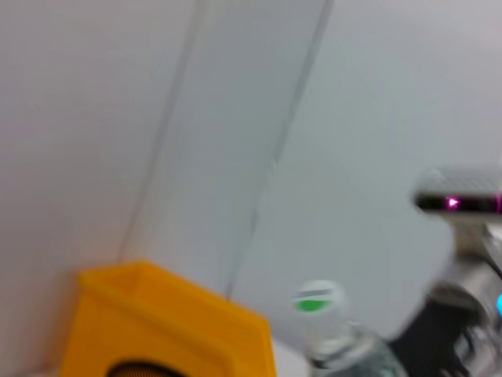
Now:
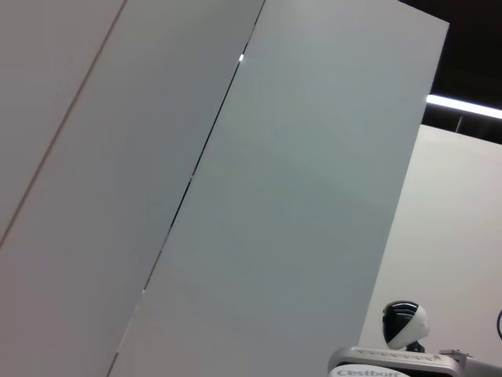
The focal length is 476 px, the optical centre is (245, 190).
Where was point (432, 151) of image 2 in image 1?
out of view
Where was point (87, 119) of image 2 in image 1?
out of view
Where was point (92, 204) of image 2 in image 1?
[230, 78]
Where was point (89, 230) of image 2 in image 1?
[229, 102]
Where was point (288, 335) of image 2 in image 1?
[411, 194]
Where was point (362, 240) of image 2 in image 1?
[496, 100]
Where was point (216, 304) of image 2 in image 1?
[341, 166]
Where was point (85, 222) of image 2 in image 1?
[226, 95]
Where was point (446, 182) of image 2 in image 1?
out of view
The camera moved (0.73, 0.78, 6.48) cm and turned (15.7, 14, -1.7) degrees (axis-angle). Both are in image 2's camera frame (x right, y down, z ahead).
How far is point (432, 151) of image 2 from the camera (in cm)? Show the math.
Same point in image 1: out of view, so can't triangulate
Depth ≈ 321.9 cm
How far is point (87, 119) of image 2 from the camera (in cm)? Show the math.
Same point in image 1: out of view, so can't triangulate
Depth ≈ 53.1 cm
